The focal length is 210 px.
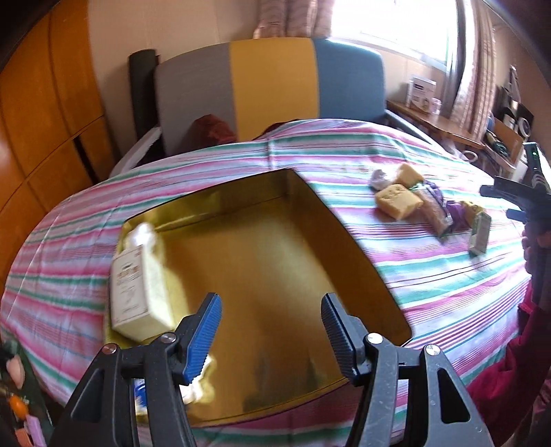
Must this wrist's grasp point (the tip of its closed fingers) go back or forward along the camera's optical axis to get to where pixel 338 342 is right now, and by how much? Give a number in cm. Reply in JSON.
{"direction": "back", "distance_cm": 5.0}

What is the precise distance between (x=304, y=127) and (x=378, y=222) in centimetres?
33.8

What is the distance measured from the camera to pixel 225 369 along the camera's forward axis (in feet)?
0.575

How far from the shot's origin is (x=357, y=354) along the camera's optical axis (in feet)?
0.217

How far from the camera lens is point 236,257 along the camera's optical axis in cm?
26.4

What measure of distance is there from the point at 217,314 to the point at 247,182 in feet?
0.749

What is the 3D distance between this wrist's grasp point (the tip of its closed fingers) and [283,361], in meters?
0.096

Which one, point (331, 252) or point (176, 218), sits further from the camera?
point (176, 218)

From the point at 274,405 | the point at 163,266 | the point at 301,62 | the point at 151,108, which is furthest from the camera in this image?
the point at 151,108

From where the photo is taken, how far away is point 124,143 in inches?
40.86

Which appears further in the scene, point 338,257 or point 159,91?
point 159,91

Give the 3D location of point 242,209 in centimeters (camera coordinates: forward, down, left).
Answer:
(32.2, -4.6, 4.4)

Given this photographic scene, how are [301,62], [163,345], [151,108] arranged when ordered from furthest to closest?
[151,108] → [301,62] → [163,345]

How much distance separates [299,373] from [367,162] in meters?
0.436

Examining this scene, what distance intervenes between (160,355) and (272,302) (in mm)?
167

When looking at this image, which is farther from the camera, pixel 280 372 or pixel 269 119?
pixel 269 119

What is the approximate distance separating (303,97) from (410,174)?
0.684 m

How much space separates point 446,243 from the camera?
10.30 inches

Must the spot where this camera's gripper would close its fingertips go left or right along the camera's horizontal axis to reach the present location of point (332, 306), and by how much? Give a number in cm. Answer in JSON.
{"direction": "right", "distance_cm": 3.0}

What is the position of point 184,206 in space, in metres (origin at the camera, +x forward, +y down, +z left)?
(0.290, -0.049, 0.127)

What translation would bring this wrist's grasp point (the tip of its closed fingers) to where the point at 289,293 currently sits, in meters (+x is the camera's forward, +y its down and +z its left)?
(0.097, 0.024, -0.021)

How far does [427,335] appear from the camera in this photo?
6.80 inches

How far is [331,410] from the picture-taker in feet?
0.460

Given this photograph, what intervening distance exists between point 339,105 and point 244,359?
101.1cm

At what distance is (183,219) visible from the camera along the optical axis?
0.303 metres

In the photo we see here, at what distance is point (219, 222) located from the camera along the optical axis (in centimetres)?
30.6

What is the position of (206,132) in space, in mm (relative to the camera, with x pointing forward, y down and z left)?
(774, -450, 271)
